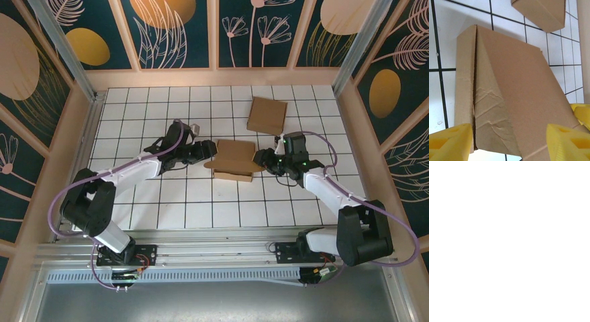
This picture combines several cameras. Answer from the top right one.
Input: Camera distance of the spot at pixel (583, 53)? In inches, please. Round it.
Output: 24 inches.
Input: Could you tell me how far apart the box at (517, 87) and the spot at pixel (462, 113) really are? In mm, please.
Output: 78 millimetres.
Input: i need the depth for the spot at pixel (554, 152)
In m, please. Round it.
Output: 0.08 metres.
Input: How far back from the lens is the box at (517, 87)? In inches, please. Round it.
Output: 6 inches.
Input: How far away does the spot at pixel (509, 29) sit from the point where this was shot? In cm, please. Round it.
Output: 28 centimetres.
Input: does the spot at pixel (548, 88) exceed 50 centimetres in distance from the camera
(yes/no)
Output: No.
